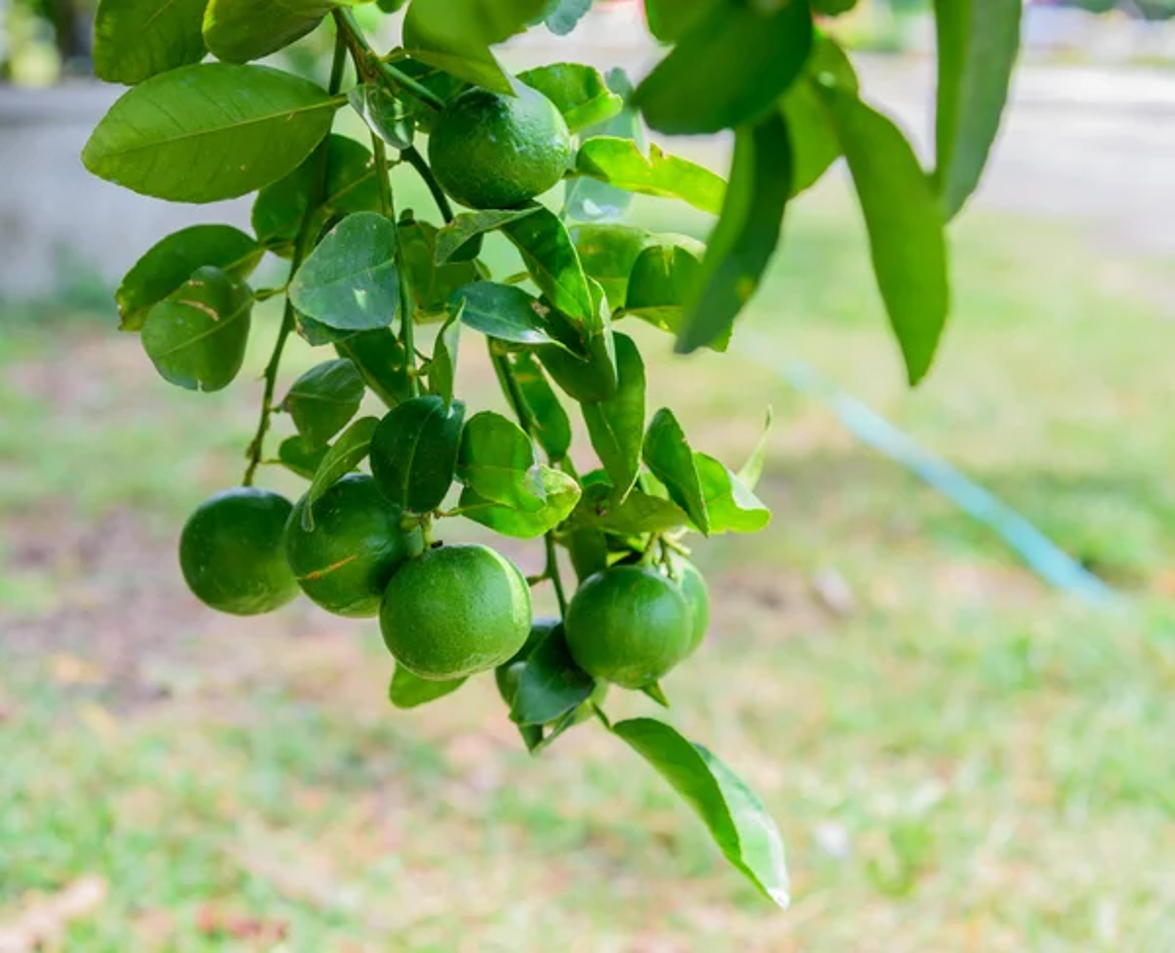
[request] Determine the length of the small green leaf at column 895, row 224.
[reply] Roughly 7.0 cm at its longest.
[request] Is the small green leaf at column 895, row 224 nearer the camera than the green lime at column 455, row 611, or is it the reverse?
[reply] The small green leaf, I think.
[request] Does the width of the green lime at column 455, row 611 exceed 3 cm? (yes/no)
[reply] yes
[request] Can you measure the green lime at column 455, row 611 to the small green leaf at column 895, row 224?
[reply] About 26.5 cm, straight-line.
